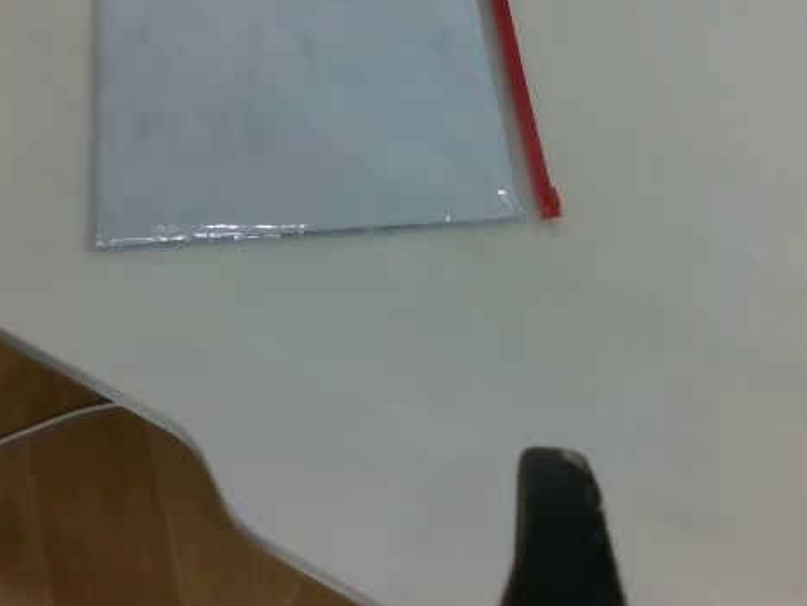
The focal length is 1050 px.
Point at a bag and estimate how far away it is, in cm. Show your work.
Pixel: (283, 32)
Endpoints: (96, 27), (490, 27)
Apparent size = 490 - 96 = 394 px
True size ≈ 22.1 cm
Distance from the camera = focal length · true size / apparent size = 1050 · 22.1 / 394 = 58.9 cm
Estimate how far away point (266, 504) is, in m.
0.464
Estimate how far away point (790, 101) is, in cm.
59.4
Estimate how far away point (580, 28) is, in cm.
61.1
